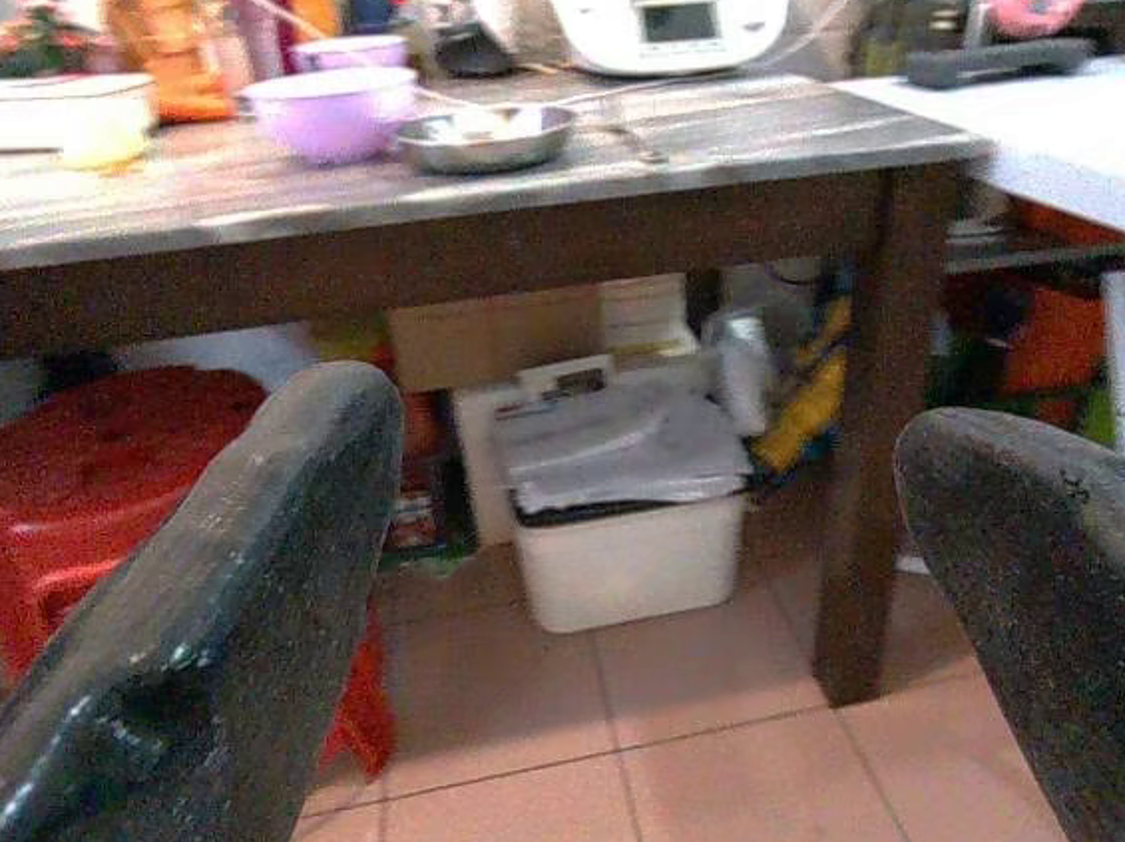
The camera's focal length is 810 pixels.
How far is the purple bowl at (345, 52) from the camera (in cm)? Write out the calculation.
True span ~ 13.5 cm
Opposite edges: (291, 55), (407, 50)
Apparent span = sqrt((407 - 291)**2 + (55 - 50)**2) = 116 px
Depth = focal length * true span / apparent span = 810 * 13.5 / 116 = 94.3 cm
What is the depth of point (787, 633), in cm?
112.1
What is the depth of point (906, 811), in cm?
89.2
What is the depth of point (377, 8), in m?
1.066
